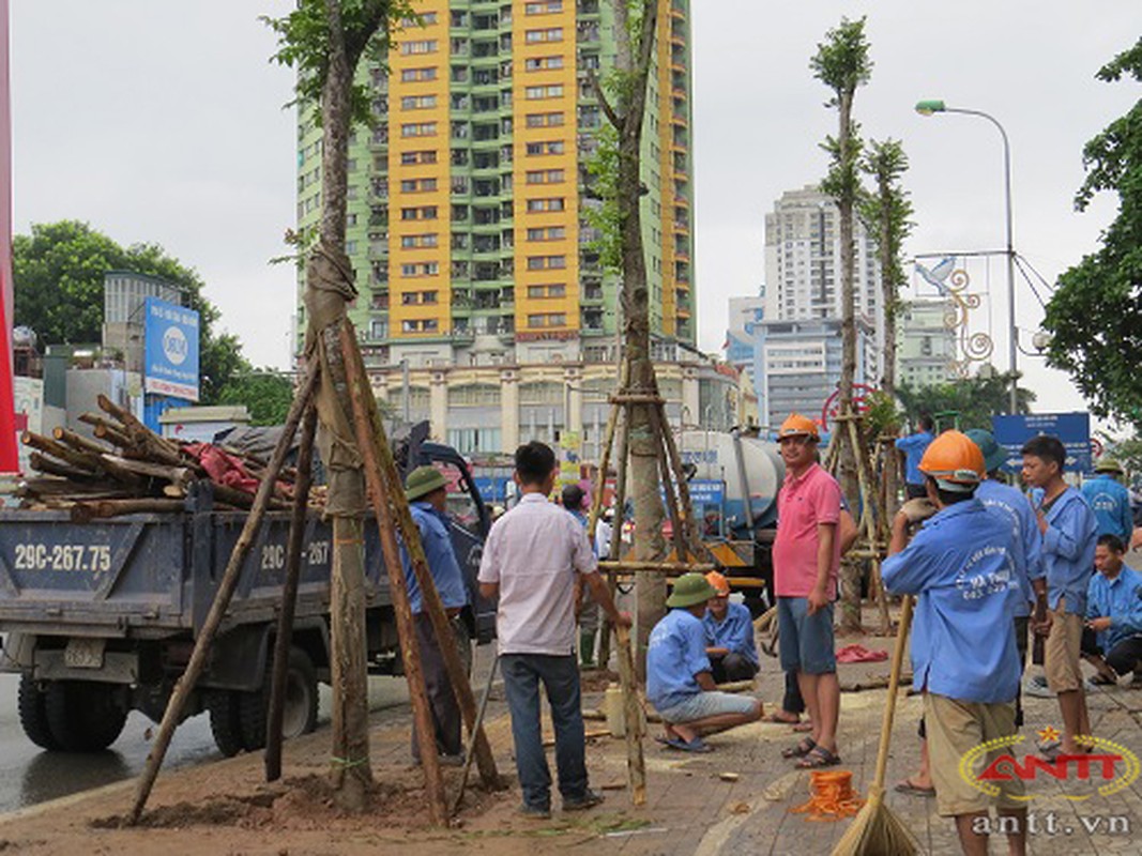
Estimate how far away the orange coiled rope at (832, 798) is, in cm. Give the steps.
Opposite edges: (794, 807), (861, 807)
True size ≈ 32.5 cm
Apparent size = 861 − 794 = 67 px
Focal length ≈ 1400 px
Distance = focal length × true size / apparent size = 1400 × 32.5 / 67 = 679.1 cm
